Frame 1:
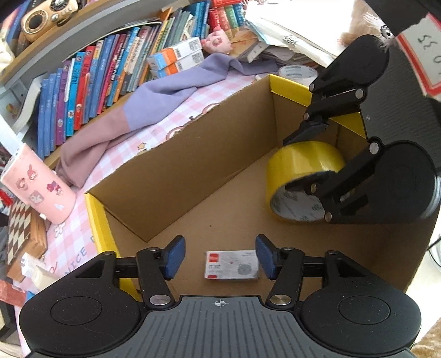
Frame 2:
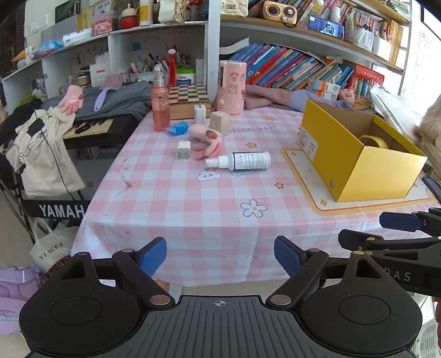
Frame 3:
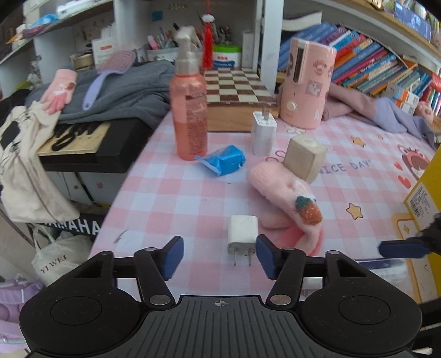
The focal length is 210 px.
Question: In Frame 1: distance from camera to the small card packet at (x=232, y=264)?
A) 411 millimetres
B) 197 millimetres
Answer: B) 197 millimetres

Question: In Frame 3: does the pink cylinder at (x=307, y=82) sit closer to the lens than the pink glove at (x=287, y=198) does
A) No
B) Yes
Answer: A) No

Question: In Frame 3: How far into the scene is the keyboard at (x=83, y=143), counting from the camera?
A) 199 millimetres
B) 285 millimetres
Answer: B) 285 millimetres

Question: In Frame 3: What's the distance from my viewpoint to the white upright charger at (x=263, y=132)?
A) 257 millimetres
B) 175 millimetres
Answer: A) 257 millimetres

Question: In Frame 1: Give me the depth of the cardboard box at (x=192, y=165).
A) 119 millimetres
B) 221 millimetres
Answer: B) 221 millimetres

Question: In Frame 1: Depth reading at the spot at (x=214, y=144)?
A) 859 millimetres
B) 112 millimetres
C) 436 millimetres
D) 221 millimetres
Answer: D) 221 millimetres

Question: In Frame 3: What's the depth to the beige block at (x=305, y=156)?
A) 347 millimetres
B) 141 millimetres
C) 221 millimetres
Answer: C) 221 millimetres

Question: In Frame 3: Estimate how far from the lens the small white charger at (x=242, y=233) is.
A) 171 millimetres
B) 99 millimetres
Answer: A) 171 millimetres

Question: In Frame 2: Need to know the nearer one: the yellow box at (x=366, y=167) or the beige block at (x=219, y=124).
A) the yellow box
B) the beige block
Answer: A) the yellow box

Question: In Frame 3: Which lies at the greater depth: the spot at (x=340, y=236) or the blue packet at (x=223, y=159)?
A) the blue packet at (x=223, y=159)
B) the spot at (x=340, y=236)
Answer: A) the blue packet at (x=223, y=159)

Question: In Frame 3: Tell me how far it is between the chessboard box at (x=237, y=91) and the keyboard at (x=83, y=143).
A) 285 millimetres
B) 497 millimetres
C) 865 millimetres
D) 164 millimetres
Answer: A) 285 millimetres

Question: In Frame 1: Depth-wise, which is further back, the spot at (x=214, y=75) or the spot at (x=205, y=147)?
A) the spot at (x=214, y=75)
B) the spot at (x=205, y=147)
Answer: A) the spot at (x=214, y=75)

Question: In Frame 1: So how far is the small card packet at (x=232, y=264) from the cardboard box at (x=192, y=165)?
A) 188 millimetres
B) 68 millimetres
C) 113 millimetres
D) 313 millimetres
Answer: C) 113 millimetres

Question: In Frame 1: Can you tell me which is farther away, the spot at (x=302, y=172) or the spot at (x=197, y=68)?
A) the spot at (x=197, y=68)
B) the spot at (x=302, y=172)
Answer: A) the spot at (x=197, y=68)

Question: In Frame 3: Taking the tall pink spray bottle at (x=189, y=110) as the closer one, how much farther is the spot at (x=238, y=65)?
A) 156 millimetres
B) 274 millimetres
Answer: B) 274 millimetres

